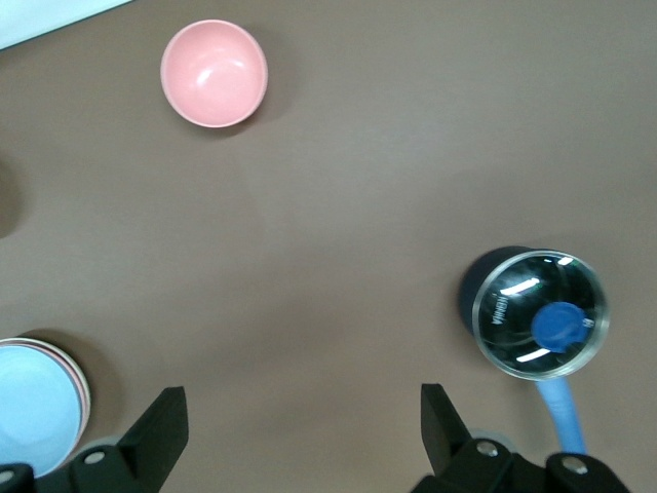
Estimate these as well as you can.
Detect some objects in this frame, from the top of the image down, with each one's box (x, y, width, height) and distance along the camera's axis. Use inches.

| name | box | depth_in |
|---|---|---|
| pink bowl | [160, 20, 108, 107] | 21.9 |
| blue pot with lid | [459, 246, 150, 134] | 20.0 |
| light blue bowl | [0, 345, 83, 132] | 23.5 |

